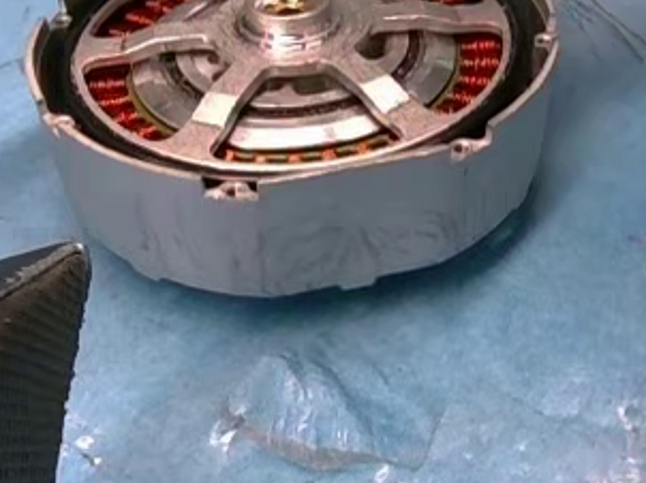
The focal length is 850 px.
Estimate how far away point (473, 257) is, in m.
0.15
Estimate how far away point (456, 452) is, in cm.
12.4
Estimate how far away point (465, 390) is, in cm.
13.2
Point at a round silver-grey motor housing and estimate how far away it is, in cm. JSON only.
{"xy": [287, 110], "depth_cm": 14.3}
